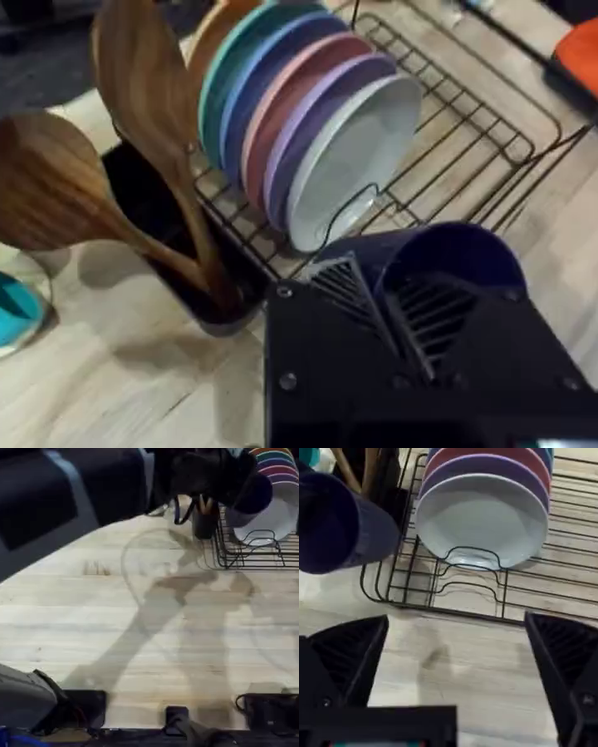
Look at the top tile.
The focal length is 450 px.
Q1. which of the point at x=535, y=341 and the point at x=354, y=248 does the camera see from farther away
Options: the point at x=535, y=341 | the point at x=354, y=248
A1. the point at x=354, y=248

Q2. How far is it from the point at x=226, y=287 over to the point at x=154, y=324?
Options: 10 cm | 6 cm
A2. 10 cm

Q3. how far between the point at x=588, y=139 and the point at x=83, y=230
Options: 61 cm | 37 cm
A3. 61 cm

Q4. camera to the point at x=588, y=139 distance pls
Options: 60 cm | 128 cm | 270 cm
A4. 60 cm

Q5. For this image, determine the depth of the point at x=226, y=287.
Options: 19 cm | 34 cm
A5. 34 cm

